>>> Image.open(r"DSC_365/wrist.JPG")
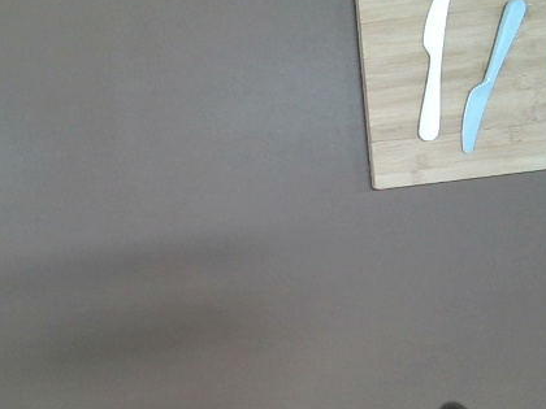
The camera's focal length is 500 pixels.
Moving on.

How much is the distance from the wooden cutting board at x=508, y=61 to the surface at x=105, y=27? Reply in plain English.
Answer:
Measured point to point, the wooden cutting board at x=508, y=61 and the surface at x=105, y=27 are 46.3 cm apart.
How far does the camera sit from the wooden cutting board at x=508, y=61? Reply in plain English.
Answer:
The camera sees the wooden cutting board at x=508, y=61 at a depth of 59.8 cm.
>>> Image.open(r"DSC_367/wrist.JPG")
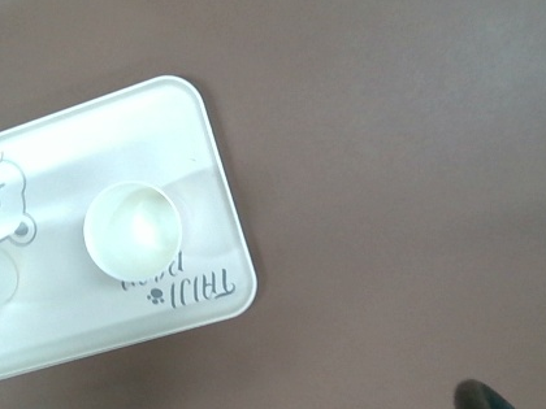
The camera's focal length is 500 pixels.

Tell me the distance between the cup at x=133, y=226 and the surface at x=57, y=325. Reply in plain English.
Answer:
The distance of the cup at x=133, y=226 from the surface at x=57, y=325 is about 12.8 cm.
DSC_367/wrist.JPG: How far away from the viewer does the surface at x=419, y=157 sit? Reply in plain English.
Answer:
The scene depth at the surface at x=419, y=157 is 43.9 cm.
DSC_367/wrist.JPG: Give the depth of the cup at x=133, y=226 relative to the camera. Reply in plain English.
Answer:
The camera is separated from the cup at x=133, y=226 by 44.2 cm.
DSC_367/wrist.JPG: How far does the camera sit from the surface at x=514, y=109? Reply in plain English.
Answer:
Along the camera's viewing axis, the surface at x=514, y=109 is 43.2 cm out.
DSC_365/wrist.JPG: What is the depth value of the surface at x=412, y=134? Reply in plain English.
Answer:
The distance between the camera and the surface at x=412, y=134 comes out to 60.1 cm.
